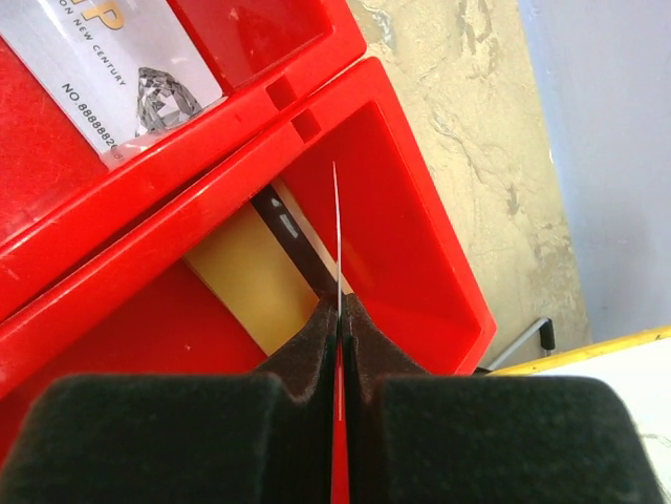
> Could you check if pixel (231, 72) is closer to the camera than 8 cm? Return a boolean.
false
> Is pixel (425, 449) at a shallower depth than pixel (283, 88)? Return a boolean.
true
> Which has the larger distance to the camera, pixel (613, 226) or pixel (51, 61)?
pixel (613, 226)
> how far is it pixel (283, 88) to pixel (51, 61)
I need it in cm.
8.9 cm
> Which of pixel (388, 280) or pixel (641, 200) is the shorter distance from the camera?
pixel (388, 280)
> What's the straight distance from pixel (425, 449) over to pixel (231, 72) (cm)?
16.2 cm
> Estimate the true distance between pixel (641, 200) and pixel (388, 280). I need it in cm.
26.9 cm
